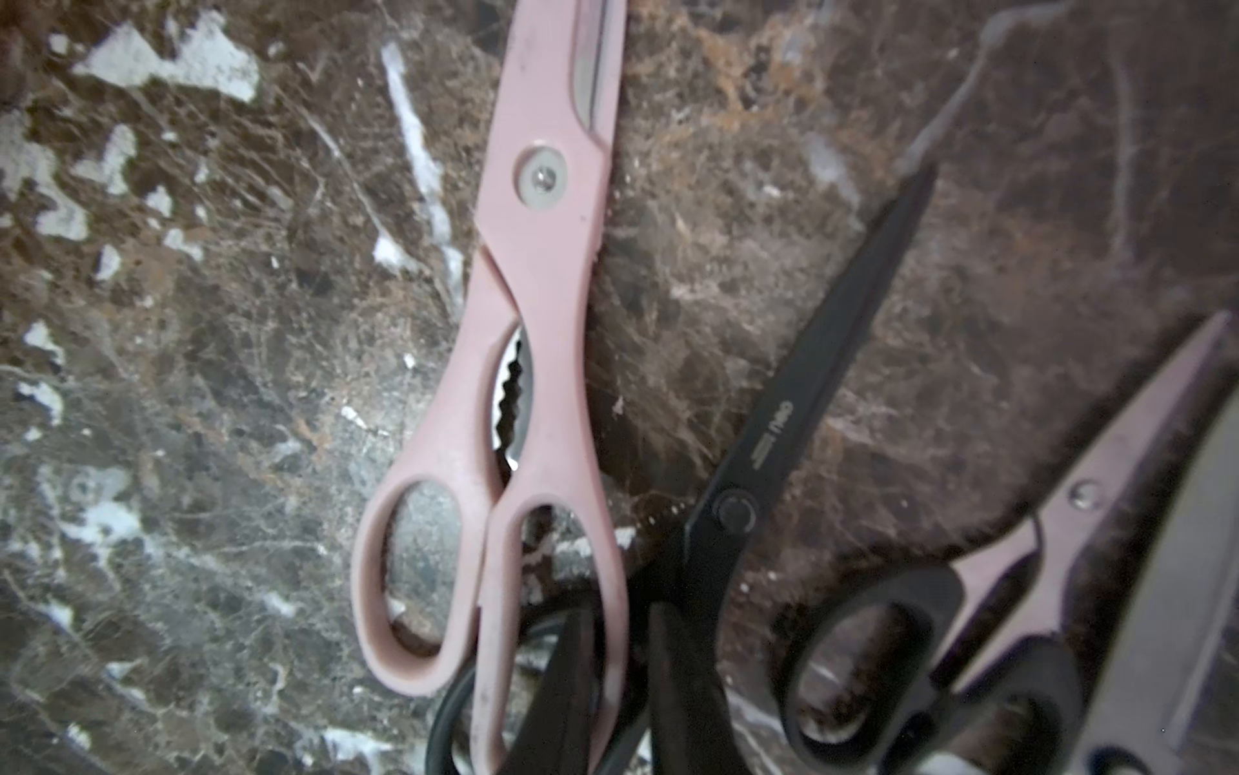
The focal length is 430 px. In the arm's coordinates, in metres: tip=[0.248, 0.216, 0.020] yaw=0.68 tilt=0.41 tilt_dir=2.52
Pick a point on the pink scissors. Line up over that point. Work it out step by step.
Pink scissors: at (535, 294)
Going straight down, the gripper lands at: (617, 635)
Error right in the image ≈ -0.018 m
Error up in the image ≈ 0.068 m
Image right, in the arm's axes = (cos(yaw), sin(yaw)) = (cos(0.68), sin(0.68)) = (0.778, 0.629)
Image up, in the arm's axes = (-sin(yaw), cos(yaw)) = (-0.629, 0.778)
Move = error right · image right + error up · image up = -0.018 · (0.778, 0.629) + 0.068 · (-0.629, 0.778) = (-0.057, 0.042) m
Goal = tip + move = (0.248, 0.216) + (-0.057, 0.042) = (0.191, 0.258) m
Distance to move = √((-0.057)² + 0.042²) = 0.071 m
Lined up before moving (within 0.02 m)? 0.071 ≥ 0.02, so no
